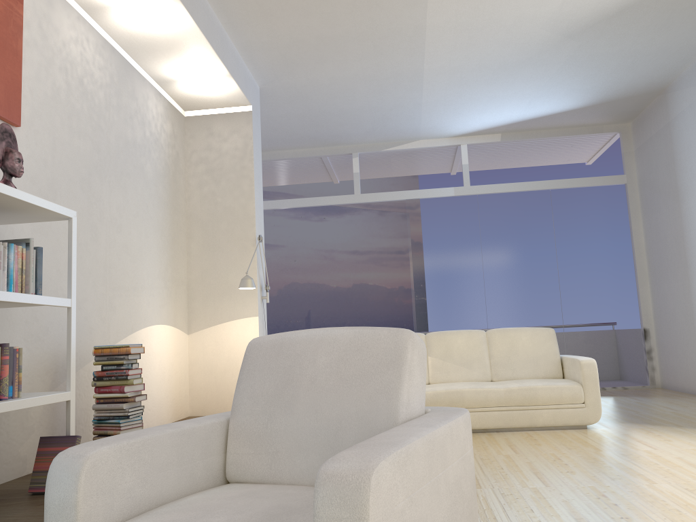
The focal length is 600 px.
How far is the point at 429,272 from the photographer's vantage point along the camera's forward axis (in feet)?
27.4

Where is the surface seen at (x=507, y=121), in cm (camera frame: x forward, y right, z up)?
(798, 211, 185)

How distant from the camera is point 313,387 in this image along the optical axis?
190cm

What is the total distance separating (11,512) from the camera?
255cm

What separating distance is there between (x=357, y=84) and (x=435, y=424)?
18.1 ft

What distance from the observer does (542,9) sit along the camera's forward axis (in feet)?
17.2

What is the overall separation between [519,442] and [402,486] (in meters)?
3.47

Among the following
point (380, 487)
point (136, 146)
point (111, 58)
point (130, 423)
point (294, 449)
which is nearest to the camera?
point (380, 487)

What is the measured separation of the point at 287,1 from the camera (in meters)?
4.93

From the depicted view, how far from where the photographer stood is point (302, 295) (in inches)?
533

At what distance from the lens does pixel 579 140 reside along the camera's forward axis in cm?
867

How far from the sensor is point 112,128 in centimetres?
461

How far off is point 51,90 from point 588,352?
6.96 meters

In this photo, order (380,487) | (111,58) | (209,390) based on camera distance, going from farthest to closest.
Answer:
1. (209,390)
2. (111,58)
3. (380,487)

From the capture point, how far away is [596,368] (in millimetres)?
4957

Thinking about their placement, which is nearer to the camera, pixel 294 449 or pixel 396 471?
pixel 396 471

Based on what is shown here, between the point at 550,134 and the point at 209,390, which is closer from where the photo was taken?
the point at 209,390

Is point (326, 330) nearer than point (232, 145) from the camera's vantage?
Yes

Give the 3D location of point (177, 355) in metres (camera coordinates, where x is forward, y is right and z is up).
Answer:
(5.62, -1.59, -0.88)

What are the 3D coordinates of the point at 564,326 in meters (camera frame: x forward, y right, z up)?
(8.08, 2.90, -0.88)

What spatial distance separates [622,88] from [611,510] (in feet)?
18.9

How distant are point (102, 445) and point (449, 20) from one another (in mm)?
4843

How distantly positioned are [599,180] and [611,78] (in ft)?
5.95
